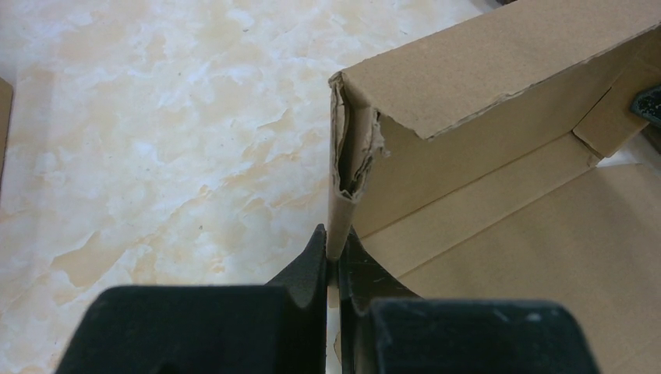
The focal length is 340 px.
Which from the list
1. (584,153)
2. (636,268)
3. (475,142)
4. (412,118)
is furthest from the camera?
(584,153)

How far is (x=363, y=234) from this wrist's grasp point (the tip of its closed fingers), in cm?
5.5

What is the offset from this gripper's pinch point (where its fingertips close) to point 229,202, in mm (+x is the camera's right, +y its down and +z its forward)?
(-69, -9, 70)

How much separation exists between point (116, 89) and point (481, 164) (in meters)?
0.262

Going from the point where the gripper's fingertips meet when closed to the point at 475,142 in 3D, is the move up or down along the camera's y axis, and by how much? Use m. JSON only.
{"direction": "up", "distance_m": 0.043}

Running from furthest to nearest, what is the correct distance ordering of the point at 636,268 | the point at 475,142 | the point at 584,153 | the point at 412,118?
1. the point at 584,153
2. the point at 636,268
3. the point at 475,142
4. the point at 412,118

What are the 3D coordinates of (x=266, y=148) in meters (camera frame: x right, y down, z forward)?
(-0.048, -0.027, 0.234)

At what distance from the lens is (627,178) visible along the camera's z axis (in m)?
0.230

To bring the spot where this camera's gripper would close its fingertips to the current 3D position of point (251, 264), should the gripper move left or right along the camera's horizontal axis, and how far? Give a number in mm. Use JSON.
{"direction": "left", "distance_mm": 52}

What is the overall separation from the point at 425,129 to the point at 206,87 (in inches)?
8.52

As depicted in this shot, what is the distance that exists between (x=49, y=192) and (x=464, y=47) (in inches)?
10.19

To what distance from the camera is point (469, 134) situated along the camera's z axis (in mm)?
167

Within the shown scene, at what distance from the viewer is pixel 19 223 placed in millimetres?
210

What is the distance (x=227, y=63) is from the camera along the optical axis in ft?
0.852

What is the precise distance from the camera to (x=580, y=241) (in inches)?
8.29

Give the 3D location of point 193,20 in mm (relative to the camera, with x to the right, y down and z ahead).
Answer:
(-117, -137, 275)

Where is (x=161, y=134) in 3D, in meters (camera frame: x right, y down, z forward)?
(-0.123, -0.037, 0.236)

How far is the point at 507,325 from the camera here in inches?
1.24

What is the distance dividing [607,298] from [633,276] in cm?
2.4

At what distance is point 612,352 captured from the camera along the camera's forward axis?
18.6 centimetres

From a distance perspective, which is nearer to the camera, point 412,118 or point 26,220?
point 412,118

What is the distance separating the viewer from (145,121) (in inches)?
9.41

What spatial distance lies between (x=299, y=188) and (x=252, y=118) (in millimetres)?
65

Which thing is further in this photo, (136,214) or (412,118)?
(136,214)

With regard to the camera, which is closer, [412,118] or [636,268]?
[412,118]

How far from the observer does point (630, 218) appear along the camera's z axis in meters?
0.218

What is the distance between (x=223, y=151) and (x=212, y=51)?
0.295ft
